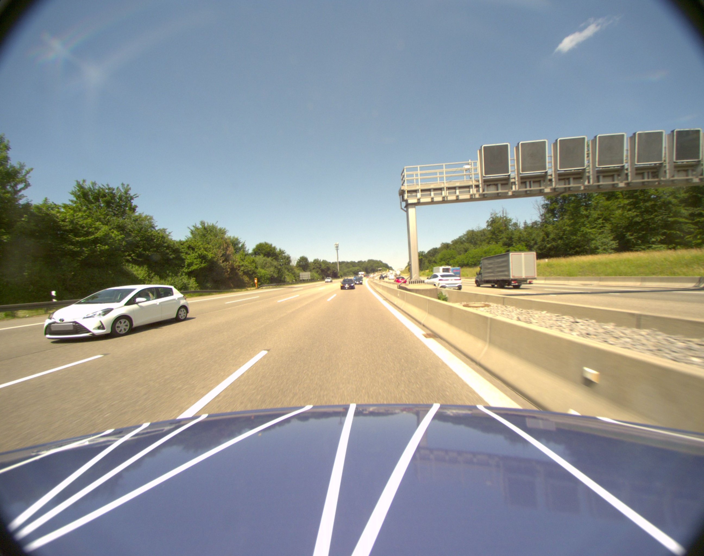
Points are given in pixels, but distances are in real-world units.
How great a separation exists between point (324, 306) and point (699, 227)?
77.1m

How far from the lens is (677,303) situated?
10942mm

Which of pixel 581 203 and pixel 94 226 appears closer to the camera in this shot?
pixel 94 226

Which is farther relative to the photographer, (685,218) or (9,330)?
(685,218)

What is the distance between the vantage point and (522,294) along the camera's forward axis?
17.4m

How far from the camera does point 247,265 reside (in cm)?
5257

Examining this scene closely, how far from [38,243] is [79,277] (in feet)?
10.9

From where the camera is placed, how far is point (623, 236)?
56.8m

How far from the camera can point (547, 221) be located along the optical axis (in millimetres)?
70212

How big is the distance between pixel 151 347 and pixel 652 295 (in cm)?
2433

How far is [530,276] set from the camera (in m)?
19.5

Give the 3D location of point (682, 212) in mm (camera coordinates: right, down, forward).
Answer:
(60930, -12586, 45814)

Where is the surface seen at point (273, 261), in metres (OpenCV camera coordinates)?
(-21.18, -5.22, 65.65)

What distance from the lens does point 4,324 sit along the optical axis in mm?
11384

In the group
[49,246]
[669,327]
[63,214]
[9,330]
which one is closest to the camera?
[669,327]

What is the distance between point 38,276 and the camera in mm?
17869

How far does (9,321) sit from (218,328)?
41.0 ft

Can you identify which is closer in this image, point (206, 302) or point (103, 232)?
point (206, 302)

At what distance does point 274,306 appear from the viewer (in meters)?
15.5

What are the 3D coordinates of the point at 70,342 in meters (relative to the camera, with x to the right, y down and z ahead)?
(-8.37, 1.82, 7.32)

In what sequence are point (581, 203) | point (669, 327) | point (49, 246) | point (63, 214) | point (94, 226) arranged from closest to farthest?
1. point (669, 327)
2. point (49, 246)
3. point (63, 214)
4. point (94, 226)
5. point (581, 203)

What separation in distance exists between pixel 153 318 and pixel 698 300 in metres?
23.5

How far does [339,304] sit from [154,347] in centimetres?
997
